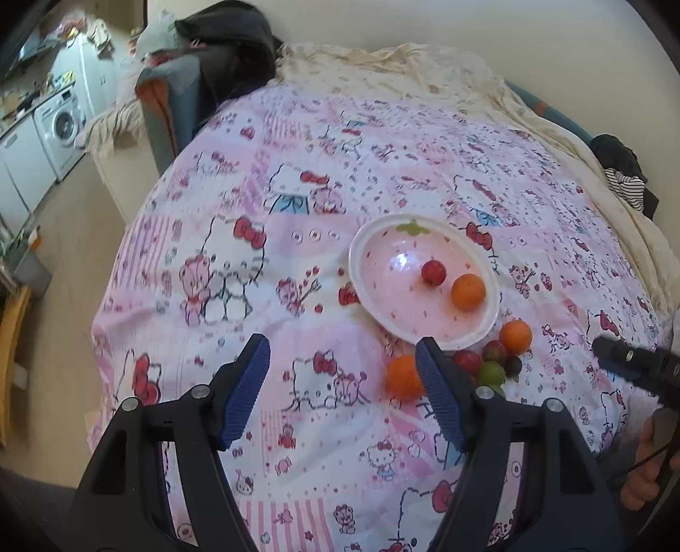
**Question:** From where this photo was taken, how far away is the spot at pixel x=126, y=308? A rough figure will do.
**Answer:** Estimated at 8 inches.

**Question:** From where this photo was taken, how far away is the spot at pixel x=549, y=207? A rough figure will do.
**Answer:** Estimated at 18 inches.

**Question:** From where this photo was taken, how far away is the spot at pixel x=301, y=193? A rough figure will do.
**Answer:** Estimated at 13 inches.

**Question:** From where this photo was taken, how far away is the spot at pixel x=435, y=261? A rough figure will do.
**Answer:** Estimated at 12 inches.

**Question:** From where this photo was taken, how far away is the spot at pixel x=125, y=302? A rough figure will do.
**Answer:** Estimated at 8 inches.

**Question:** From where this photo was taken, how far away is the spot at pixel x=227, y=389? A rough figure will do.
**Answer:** Estimated at 3 inches.

